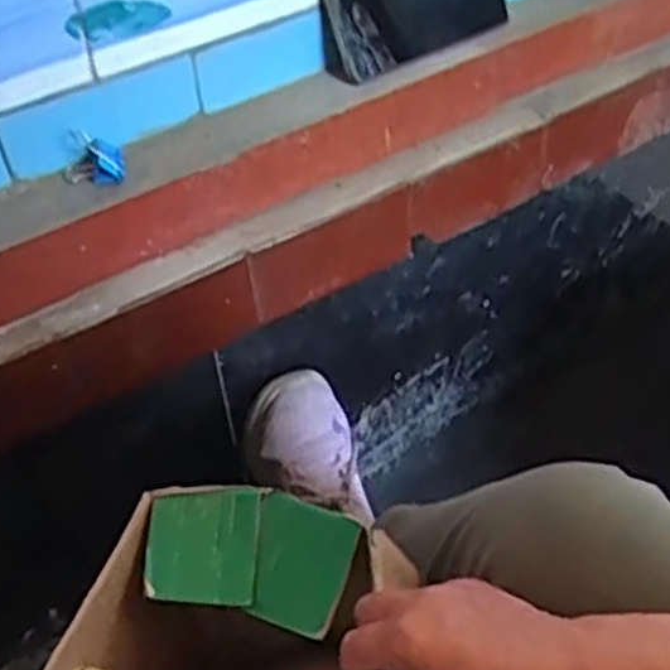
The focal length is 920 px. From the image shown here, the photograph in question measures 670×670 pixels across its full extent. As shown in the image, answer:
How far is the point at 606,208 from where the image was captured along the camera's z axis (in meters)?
0.93

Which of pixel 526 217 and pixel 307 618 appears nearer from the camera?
pixel 307 618

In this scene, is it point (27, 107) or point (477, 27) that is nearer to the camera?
point (27, 107)

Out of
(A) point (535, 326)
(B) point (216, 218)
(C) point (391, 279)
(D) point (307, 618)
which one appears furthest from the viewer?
(A) point (535, 326)

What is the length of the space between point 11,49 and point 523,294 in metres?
0.56

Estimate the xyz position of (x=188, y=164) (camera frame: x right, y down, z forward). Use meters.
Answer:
(-0.101, -0.118, 0.638)

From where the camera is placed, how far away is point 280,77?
0.68 m

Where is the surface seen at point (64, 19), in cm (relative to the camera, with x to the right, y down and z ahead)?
(-16.8, -19.6, 57.7)

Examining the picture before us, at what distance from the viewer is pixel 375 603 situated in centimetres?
46.0

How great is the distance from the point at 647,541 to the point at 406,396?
50.3 cm

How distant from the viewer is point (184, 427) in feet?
2.66

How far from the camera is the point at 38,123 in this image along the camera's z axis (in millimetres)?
608

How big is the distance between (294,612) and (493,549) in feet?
0.42

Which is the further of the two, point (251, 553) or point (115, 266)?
point (115, 266)

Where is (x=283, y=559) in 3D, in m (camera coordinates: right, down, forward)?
(-0.031, 0.134, 0.548)

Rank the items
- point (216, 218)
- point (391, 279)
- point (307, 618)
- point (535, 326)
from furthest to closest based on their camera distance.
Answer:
1. point (535, 326)
2. point (391, 279)
3. point (216, 218)
4. point (307, 618)

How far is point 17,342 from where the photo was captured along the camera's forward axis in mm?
613

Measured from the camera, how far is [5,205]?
616 millimetres

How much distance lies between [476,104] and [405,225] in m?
0.11

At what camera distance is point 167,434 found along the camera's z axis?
812 mm

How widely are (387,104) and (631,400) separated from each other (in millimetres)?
584

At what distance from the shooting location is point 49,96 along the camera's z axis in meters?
0.60

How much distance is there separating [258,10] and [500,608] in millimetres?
428
